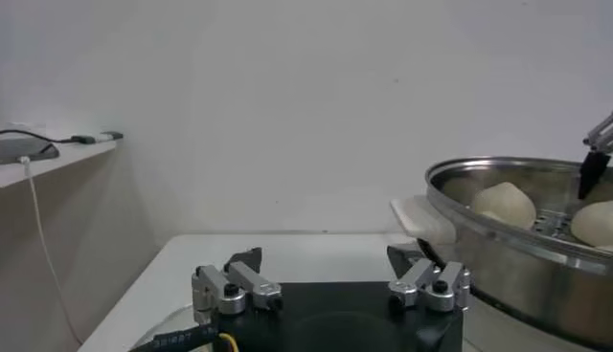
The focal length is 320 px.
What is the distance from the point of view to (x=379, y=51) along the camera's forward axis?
58.6cm

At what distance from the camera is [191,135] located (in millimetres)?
627

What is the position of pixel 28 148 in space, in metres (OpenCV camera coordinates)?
(-0.415, -0.045, 0.460)

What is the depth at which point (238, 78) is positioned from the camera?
0.60 meters

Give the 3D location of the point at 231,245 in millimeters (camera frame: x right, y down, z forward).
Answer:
(-160, 136, 643)

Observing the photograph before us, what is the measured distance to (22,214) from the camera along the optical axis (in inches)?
26.20

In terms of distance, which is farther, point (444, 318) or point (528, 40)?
point (528, 40)

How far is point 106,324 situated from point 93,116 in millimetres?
396

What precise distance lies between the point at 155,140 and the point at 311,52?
353mm

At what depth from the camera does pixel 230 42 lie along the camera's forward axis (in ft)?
1.89

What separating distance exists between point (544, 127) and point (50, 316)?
1.19m

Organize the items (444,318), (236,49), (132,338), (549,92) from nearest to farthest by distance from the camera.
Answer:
(444,318)
(132,338)
(236,49)
(549,92)

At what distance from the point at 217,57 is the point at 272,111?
0.457 ft

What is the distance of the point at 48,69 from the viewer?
22.89 inches

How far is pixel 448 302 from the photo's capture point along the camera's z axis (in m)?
0.15

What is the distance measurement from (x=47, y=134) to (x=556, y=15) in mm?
982

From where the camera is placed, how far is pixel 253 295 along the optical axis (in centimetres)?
15.8

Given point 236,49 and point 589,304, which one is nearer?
point 589,304

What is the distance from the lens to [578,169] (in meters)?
0.41

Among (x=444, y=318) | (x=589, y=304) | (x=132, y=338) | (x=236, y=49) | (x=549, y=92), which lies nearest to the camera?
(x=444, y=318)

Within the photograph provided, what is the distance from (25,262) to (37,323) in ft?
0.55

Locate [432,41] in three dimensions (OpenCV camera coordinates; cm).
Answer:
(22.9, -25.6, 58.3)

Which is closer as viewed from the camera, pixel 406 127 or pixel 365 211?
pixel 406 127
